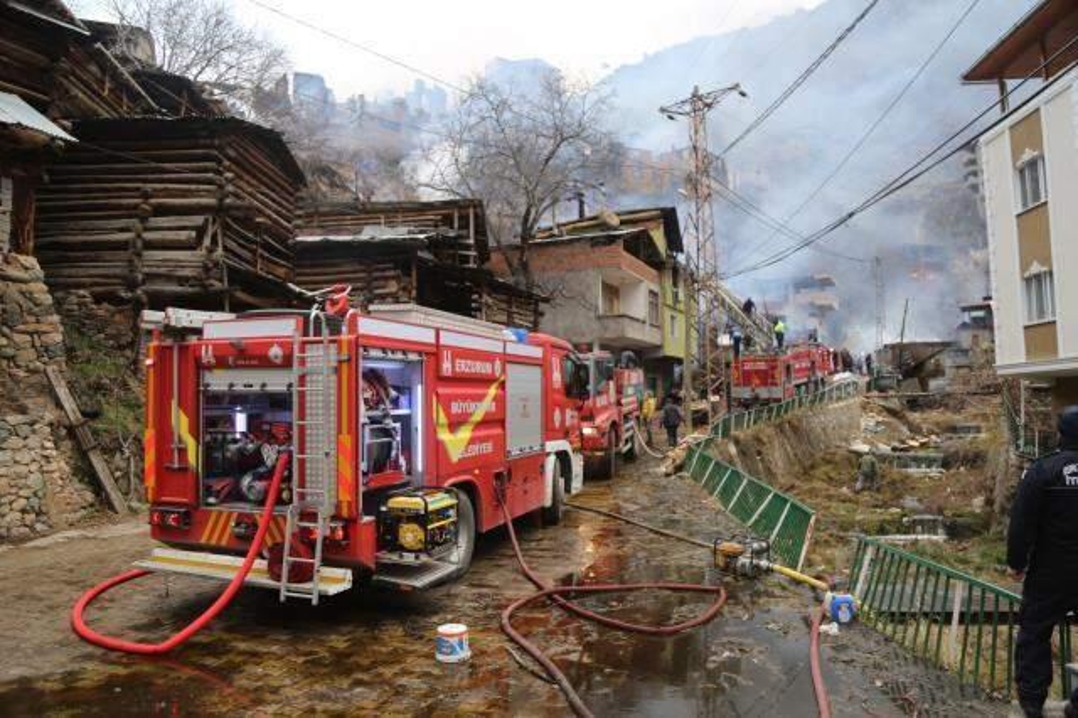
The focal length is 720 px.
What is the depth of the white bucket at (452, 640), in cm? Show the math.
Edge pixels: (452, 622), (452, 663)
Real span ≈ 31.8 cm
Span in pixels = 663 - 622 = 41 px
Depth = focal length * real span / span in pixels = 720 * 31.8 / 41 = 558.4 cm
